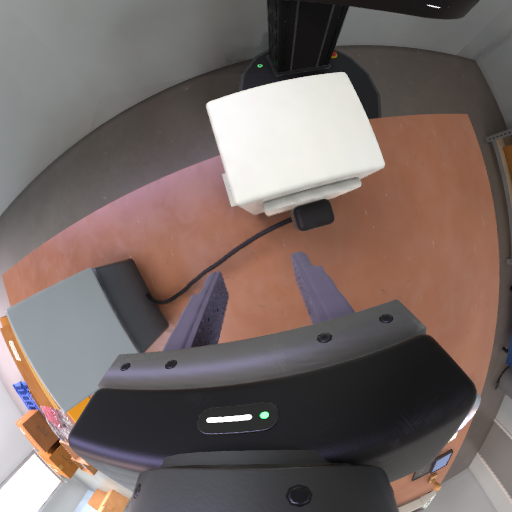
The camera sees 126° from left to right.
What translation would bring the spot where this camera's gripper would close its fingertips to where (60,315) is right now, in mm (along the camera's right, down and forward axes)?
(-219, 50, 2)

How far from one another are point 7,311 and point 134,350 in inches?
6.44

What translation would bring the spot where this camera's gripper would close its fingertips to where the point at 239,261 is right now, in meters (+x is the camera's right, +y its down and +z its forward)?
(-0.026, -0.008, 0.142)

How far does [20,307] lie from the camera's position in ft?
0.50

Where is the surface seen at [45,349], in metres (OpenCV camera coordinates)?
(-0.224, 0.100, 0.160)

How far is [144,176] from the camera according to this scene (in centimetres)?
106.5

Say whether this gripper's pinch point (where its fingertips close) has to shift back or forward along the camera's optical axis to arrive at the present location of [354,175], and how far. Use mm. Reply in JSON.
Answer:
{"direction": "back", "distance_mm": 27}

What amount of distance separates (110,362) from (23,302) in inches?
4.86

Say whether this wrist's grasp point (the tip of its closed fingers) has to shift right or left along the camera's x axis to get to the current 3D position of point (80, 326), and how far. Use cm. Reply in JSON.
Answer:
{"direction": "left", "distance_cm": 20.0}

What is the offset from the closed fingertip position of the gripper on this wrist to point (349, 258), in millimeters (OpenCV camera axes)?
(133, -12, 132)

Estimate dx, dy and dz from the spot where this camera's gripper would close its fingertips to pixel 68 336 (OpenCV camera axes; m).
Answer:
(-0.209, 0.073, 0.001)

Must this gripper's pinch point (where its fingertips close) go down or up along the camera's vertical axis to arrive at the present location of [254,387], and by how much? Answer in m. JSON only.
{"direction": "down", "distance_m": 0.017}

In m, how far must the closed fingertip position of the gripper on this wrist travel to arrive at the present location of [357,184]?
0.11

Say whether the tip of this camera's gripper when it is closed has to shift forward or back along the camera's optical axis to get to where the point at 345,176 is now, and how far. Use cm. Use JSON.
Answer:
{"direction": "back", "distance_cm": 3.1}

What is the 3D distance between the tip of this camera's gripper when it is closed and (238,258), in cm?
14.5

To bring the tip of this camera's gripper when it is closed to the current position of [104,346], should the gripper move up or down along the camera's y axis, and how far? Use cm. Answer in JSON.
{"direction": "down", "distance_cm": 8.9}

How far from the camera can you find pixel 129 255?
1.110ft

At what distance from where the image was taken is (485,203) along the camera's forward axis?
28.2 cm

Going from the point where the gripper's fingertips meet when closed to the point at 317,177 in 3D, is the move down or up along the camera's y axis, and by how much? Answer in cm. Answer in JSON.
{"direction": "up", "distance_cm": 7.1}

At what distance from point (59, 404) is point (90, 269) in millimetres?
166
